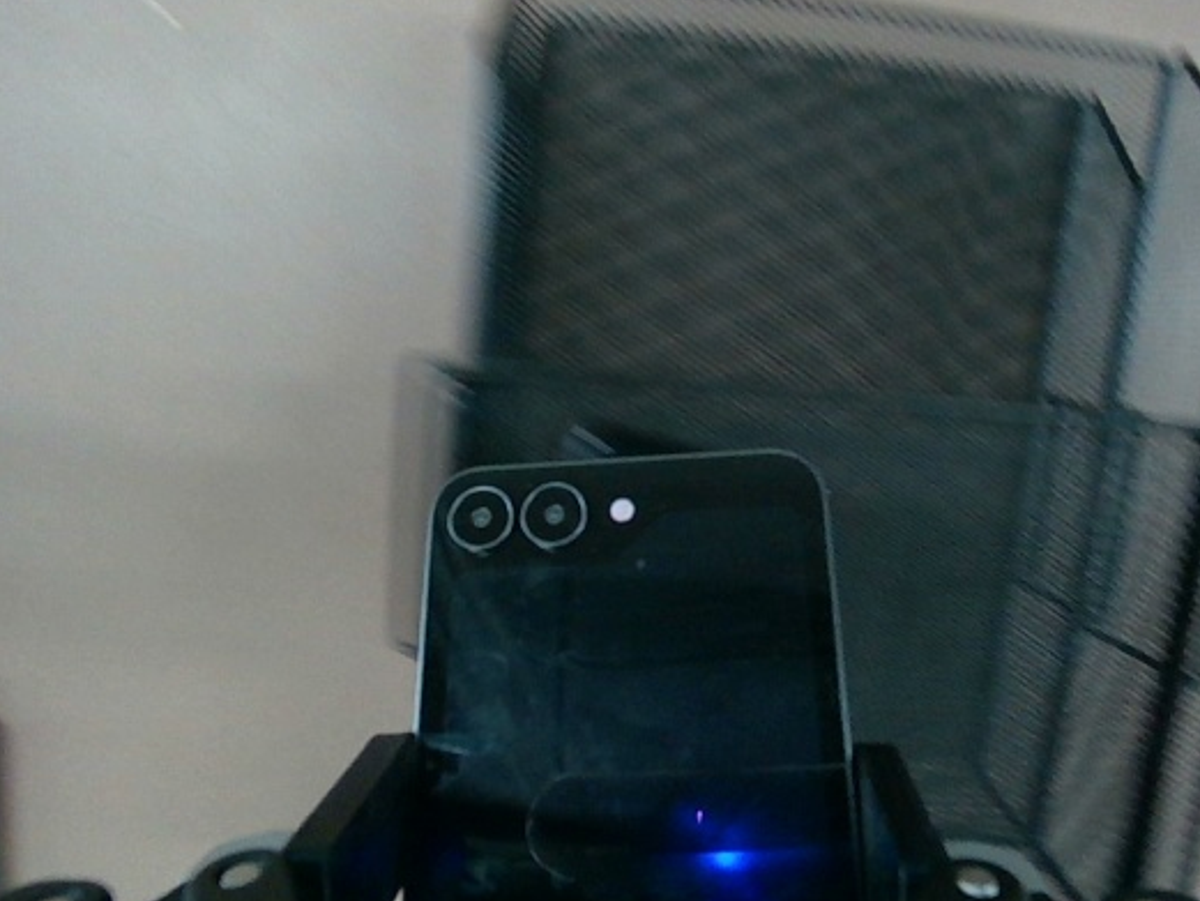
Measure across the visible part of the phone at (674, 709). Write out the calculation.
True size ≈ 7.2 cm
Edges: (417, 725), (840, 700)
Apparent size = √((840 − 417)² + (725 − 700)²) = 424 px
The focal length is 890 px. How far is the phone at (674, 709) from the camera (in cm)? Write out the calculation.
Depth = focal length × true size / apparent size = 890 × 7.2 / 424 = 15.1 cm
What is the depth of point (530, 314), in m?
0.384
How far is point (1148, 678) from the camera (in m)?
0.314
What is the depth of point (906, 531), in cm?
41.5
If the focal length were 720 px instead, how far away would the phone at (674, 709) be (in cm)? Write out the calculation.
Depth = focal length × true size / apparent size = 720 × 7.2 / 424 = 12.2 cm
